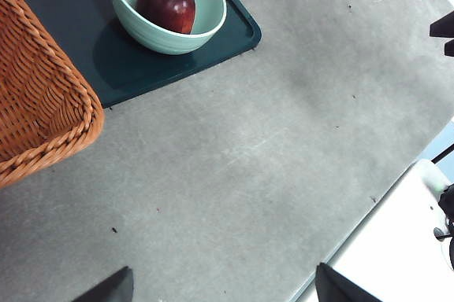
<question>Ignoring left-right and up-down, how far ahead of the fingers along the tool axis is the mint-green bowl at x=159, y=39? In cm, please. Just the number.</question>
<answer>27.0</answer>
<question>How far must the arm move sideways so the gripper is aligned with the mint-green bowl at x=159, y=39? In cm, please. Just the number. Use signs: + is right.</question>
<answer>-6.5</answer>
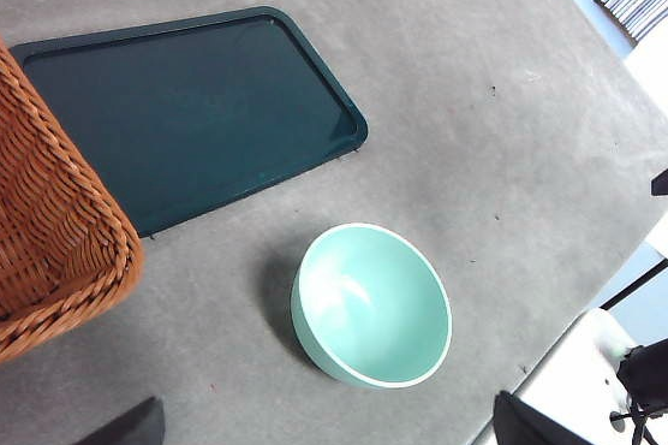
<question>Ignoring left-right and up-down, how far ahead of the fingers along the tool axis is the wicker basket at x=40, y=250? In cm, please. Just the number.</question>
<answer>20.7</answer>
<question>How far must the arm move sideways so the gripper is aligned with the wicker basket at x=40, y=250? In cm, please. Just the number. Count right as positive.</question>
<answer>-17.4</answer>
